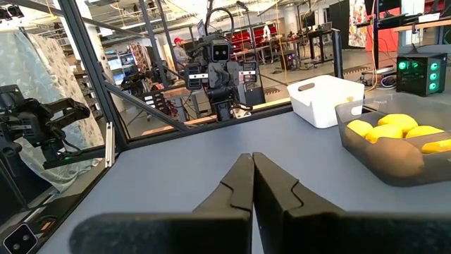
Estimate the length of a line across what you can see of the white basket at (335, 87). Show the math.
Actual size ≈ 18.8 cm
Opposite edges: (294, 110), (364, 89)
Size in the image = √((364 - 294)² + (110 - 89)²) = 73 px
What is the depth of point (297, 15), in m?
4.75
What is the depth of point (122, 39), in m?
4.21
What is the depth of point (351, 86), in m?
0.60
